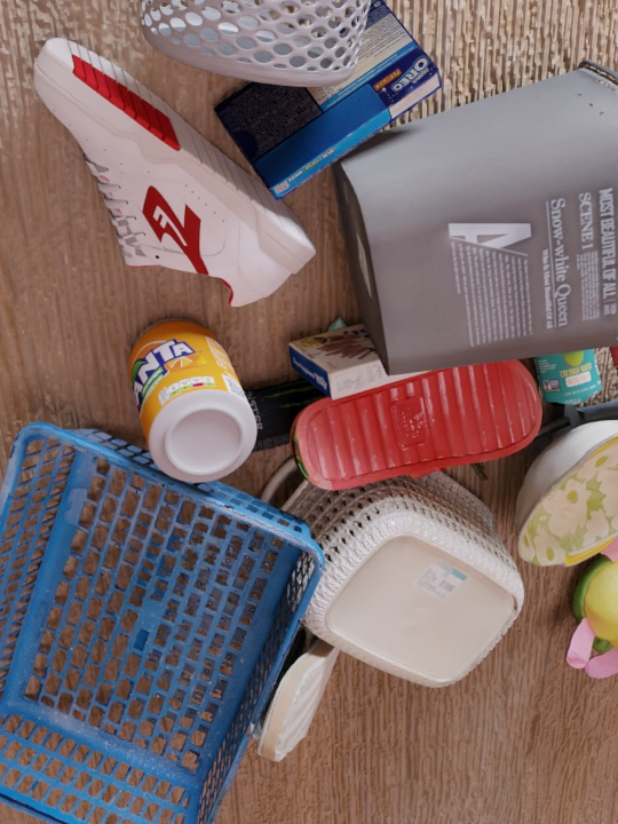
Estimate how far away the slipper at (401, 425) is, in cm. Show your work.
Edge pixels: (294, 452), (540, 397)
Real span across the line of sight ≈ 21.7 cm
Span in the image = √((540 - 294)² + (452 - 397)²) = 252 px
Focal length ≈ 1050 px
Distance = focal length × real span / span in the image = 1050 × 21.7 / 252 = 90.4 cm
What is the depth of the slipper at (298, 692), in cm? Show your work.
Edge pixels: (320, 639), (270, 760)
Real span across the line of sight ≈ 12.0 cm
Span in the image = √((320 - 270)² + (760 - 639)²) = 131 px
Distance = focal length × real span / span in the image = 1050 × 12.0 / 131 = 96.2 cm
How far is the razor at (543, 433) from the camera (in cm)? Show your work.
Edge pixels: (475, 474), (569, 416)
Real span across the line of sight ≈ 10.6 cm
Span in the image = √((569 - 475)² + (474 - 416)²) = 110 px
Distance = focal length × real span / span in the image = 1050 × 10.6 / 110 = 101.2 cm
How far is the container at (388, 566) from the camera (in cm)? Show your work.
Edge pixels: (309, 603), (524, 603)
Real span across the line of sight ≈ 19.9 cm
Span in the image = 524 - 309 = 215 px
Distance = focal length × real span / span in the image = 1050 × 19.9 / 215 = 97.2 cm
